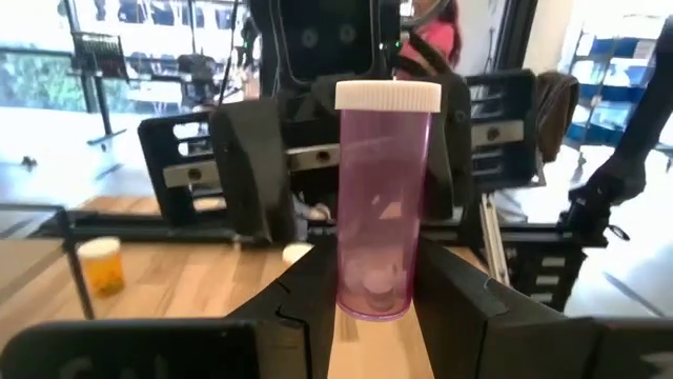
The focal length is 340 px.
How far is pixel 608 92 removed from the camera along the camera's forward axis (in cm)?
349.6

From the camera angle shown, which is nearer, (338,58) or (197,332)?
(197,332)

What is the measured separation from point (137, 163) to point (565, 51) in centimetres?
433.5

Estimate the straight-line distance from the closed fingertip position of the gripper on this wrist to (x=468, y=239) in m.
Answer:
0.569

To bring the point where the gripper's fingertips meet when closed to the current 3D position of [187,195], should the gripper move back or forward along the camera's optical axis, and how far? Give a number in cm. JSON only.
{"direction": "forward", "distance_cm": 5.2}

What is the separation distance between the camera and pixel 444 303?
2.93 inches

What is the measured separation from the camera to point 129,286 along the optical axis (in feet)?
1.541

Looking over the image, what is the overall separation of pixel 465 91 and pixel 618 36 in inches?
176.33

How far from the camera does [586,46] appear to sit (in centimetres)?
338.2

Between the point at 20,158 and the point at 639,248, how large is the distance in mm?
5154

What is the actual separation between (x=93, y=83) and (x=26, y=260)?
13.883ft

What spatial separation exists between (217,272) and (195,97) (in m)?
3.667

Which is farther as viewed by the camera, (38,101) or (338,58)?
(38,101)

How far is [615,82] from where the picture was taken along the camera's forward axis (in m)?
3.471

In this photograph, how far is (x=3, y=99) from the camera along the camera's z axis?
355.3cm

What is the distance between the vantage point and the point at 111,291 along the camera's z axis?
457 mm

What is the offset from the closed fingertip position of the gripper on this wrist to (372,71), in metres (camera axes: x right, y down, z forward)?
(0.006, -0.079, 0.058)

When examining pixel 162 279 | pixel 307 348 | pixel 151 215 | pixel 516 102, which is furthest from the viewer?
pixel 151 215

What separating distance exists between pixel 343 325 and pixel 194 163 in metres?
0.337

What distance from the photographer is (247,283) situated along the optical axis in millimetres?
493

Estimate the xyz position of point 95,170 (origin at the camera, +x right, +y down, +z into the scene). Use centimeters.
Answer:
(-216.4, -20.1, 297.9)

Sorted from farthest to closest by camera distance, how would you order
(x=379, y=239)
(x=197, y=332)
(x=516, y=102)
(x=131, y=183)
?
(x=131, y=183), (x=516, y=102), (x=379, y=239), (x=197, y=332)

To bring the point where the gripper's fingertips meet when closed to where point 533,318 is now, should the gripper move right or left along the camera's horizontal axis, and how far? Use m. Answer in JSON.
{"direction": "right", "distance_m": 0.023}

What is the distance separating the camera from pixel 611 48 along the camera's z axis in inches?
133.22

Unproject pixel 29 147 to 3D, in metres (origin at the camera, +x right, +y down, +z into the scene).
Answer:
(-3.070, -0.444, 3.335)

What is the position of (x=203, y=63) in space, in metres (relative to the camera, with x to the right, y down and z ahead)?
(-1.445, -1.364, 3.581)
